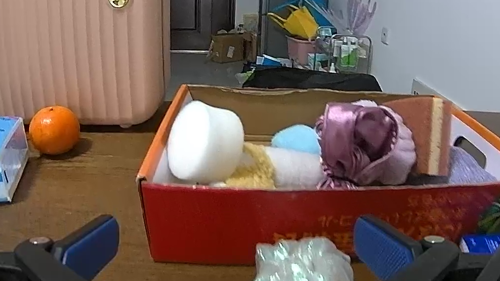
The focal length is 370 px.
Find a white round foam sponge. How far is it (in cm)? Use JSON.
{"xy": [205, 137], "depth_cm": 25.1}
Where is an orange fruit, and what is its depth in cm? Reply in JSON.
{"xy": [55, 130], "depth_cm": 38.3}
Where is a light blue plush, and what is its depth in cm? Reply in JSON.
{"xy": [299, 137], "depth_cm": 37.9}
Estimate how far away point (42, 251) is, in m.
0.08
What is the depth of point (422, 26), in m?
1.38
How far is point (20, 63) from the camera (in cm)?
41.9
